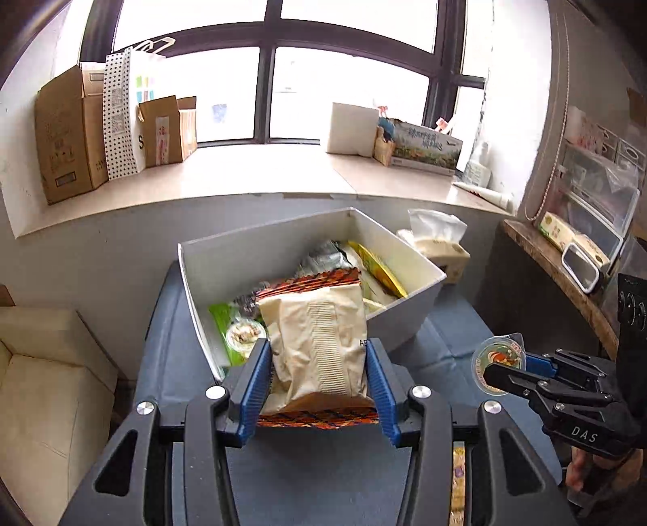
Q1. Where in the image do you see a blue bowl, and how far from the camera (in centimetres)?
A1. This photo doesn't show any blue bowl.

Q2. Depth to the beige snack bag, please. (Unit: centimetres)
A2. The camera is 11.4 cm from the beige snack bag.

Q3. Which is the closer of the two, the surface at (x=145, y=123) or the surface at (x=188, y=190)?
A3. That's the surface at (x=188, y=190).

